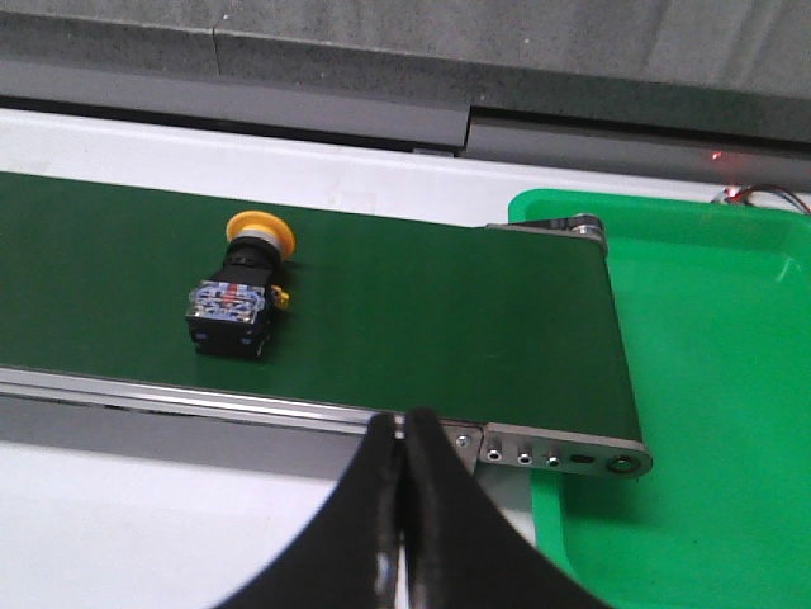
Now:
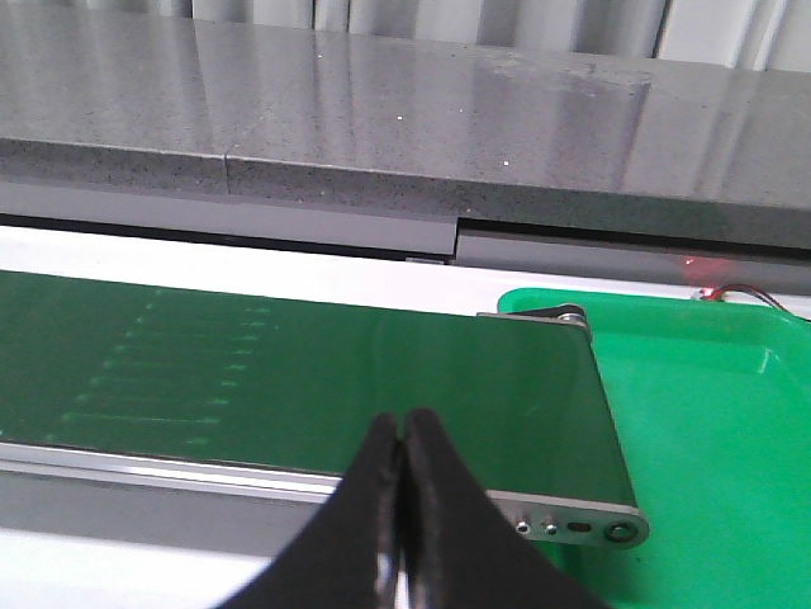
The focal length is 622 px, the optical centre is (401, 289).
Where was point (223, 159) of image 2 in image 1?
[211, 34]
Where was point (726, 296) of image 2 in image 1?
[753, 197]
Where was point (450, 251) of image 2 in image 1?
[460, 142]
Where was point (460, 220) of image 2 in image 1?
[473, 108]
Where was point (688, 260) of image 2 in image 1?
[716, 155]
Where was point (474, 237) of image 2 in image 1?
[487, 127]
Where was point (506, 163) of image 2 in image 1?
[526, 40]
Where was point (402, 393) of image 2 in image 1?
[405, 315]
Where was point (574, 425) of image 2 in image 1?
[583, 352]
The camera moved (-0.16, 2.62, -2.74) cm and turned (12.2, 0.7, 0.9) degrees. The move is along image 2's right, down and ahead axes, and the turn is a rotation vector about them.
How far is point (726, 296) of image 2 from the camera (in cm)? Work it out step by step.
Same point in image 1: (753, 197)
Lens distortion: small
With the camera's turn undone = (753, 197) rotated by (-12.2, -0.7, -0.9) degrees = (739, 325)
Disparity in y = 325 - 296 = 29 px
Pixels from centre = 325 - 289 = 36 px
Depth = (focal length * move down - pixels from centre * move ahead) / disparity = (622 * 2.62 - 36 * (-2.74)) / 29 = (1629.64 - (-98.64)) / 29 = 1728.28 / 29 = 59.6 cm
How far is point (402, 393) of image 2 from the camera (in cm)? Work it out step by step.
Same point in image 1: (405, 315)
Lens distortion: small
With the camera's turn undone = (405, 315) rotated by (-12.2, -0.7, -0.9) degrees = (399, 451)
Disparity in y = 451 - 393 = 58 px
Pixels from centre = 451 - 289 = 162 px
Depth = (focal length * move down - pixels from centre * move ahead) / disparity = (622 * 2.62 - 162 * (-2.74)) / 58 = (1629.64 - (-443.88)) / 58 = 2073.52 / 58 = 35.8 cm
